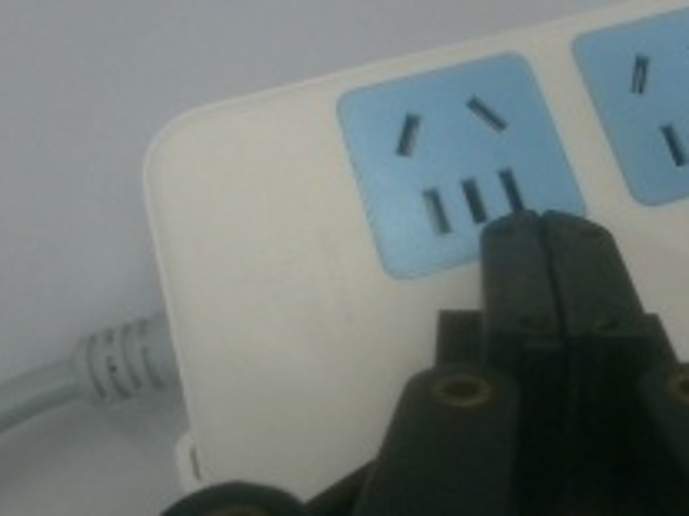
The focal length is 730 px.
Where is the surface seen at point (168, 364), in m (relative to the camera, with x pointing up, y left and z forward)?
(-0.017, 0.027, 0.123)

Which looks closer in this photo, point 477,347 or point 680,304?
point 477,347

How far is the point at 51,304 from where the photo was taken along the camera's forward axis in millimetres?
151

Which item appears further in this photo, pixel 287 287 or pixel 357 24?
pixel 357 24

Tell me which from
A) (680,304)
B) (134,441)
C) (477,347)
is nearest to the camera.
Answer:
(477,347)

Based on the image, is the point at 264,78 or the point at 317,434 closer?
the point at 317,434

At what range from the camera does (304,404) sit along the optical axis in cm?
11.0

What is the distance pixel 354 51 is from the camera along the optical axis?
161 mm

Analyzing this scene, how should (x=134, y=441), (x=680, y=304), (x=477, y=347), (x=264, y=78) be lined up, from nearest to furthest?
(x=477, y=347) → (x=680, y=304) → (x=134, y=441) → (x=264, y=78)

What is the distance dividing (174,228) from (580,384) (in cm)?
7.1

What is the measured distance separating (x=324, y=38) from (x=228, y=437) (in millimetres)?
93

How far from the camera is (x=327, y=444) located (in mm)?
108

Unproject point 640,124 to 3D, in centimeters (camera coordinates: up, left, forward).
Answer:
(2.3, -5.1, 11.7)

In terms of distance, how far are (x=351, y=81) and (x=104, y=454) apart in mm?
80

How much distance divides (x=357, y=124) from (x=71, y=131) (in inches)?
2.78

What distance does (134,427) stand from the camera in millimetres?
141

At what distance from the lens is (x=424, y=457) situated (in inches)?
2.49

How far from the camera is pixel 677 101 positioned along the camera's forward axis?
0.117m

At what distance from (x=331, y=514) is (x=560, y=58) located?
0.293ft

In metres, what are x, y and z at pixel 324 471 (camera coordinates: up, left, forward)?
(-0.030, 0.002, 0.107)

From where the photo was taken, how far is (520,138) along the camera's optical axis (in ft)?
0.387

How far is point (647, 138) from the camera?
0.380 ft

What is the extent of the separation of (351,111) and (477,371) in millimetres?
62
